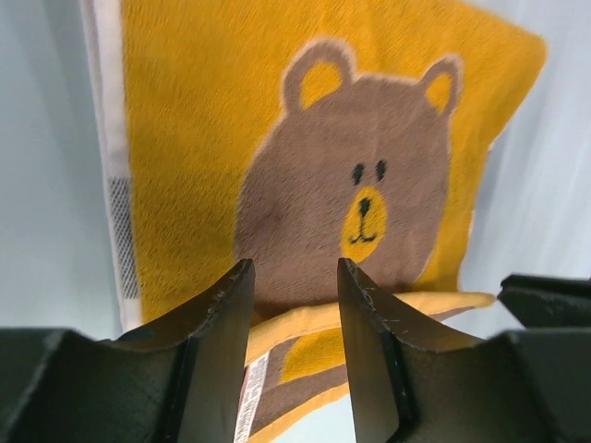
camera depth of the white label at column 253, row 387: 17.7 cm.
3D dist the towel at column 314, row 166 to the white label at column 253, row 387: 11.1 cm.
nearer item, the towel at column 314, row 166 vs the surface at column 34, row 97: The surface at column 34, row 97.
